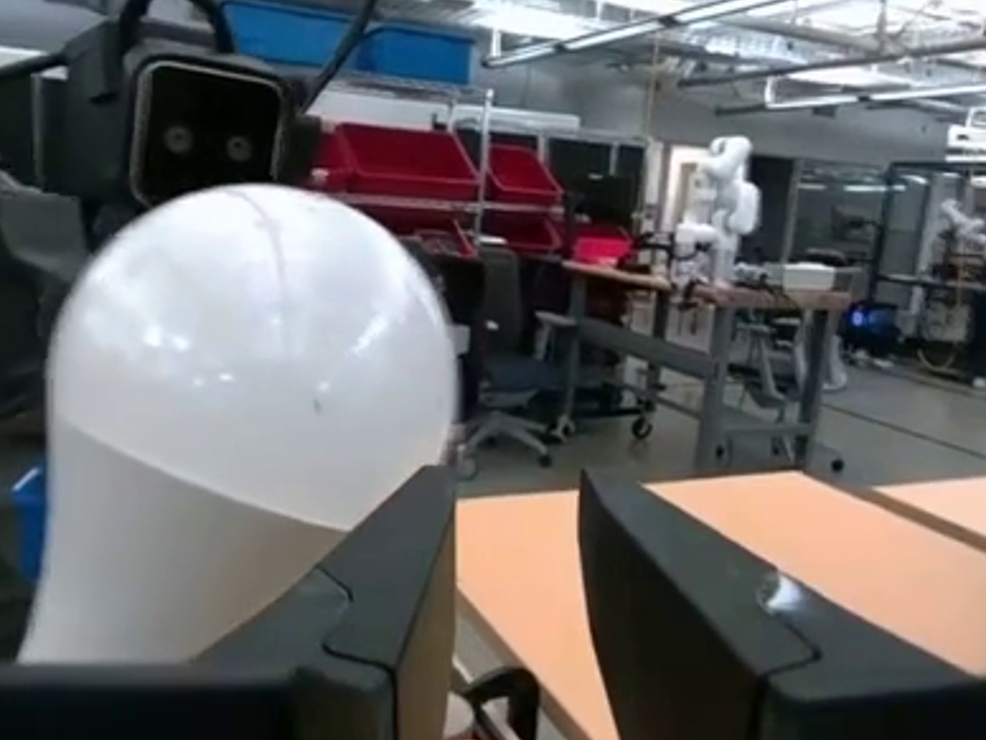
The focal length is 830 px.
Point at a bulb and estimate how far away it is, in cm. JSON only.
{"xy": [252, 375], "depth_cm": 10.3}
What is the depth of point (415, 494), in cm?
9.3
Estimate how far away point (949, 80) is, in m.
5.53
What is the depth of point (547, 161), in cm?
474.7
